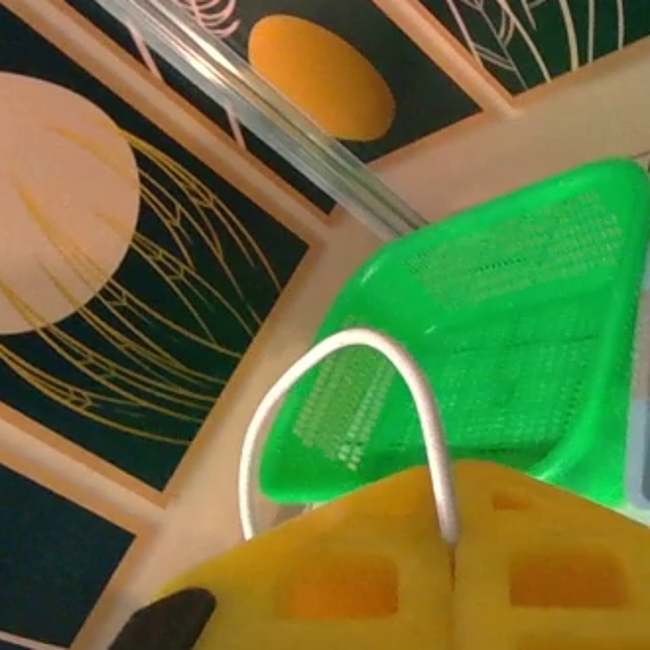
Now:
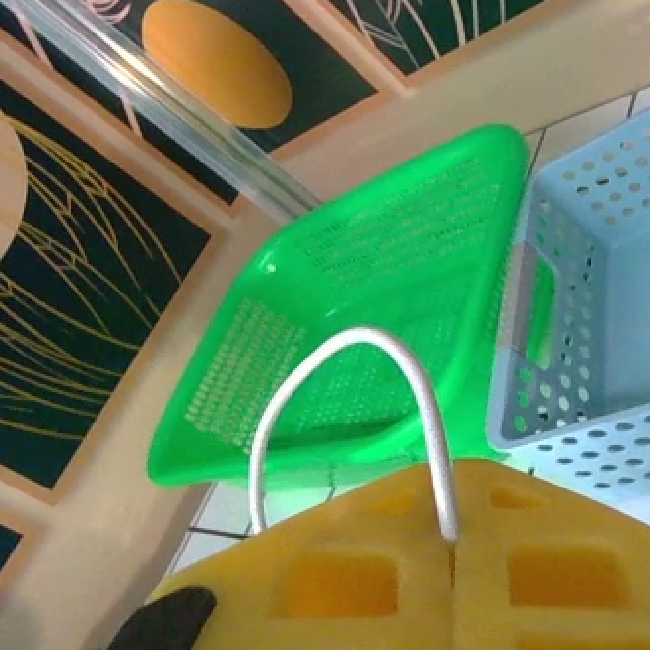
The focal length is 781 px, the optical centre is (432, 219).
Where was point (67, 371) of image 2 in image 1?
[176, 378]
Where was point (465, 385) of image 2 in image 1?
[601, 436]
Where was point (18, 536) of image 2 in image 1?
[132, 536]
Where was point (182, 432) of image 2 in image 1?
[290, 446]
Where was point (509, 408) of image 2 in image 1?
[647, 466]
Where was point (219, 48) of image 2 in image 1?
[324, 63]
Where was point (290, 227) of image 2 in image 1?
[394, 245]
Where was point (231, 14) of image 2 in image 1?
[339, 32]
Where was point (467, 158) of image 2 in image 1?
[585, 190]
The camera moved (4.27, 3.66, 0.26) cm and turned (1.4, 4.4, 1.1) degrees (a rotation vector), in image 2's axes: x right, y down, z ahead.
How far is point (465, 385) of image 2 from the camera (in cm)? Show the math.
Same point in image 1: (601, 436)
Lens distortion: small
Corrected for the turn = (601, 436) rotated by (-1.4, -4.4, -1.1) degrees = (544, 451)
Disparity in x = 544 - 465 = 79 px
Pixels from centre = 544 - 432 = 112 px
Depth = (focal length · move right - pixels from centre · move ahead) / disparity = (781 · 4.27 - 112 · 0.26) / 79 = (3334.87 - 29.12) / 79 = 3305.75 / 79 = 41.8 cm
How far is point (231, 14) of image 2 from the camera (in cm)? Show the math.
Same point in image 1: (339, 32)
Lens distortion: small
Corrected for the turn = (339, 32) rotated by (-1.4, -4.4, -1.1) degrees = (275, 52)
Disparity in x = 275 - 231 = 44 px
Pixels from centre = 275 - 432 = -157 px
Depth = (focal length · move right - pixels from centre · move ahead) / disparity = (781 · 4.27 - (-157) · 0.26) / 44 = (3334.87 - (-40.82)) / 44 = 3375.69 / 44 = 76.7 cm
